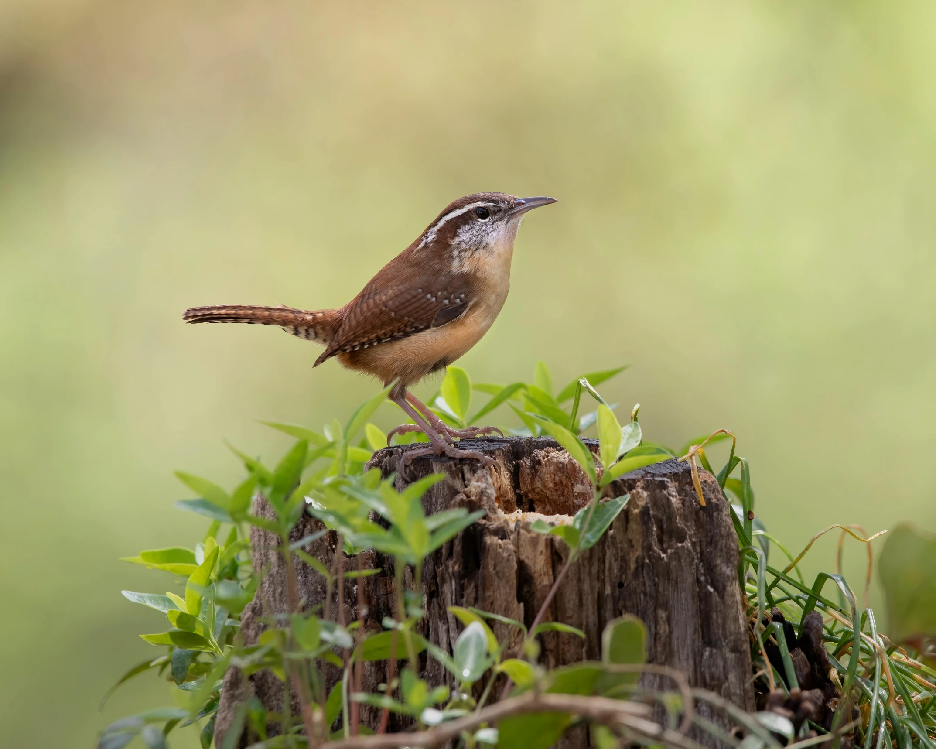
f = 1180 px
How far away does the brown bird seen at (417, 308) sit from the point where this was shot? 37.0 cm
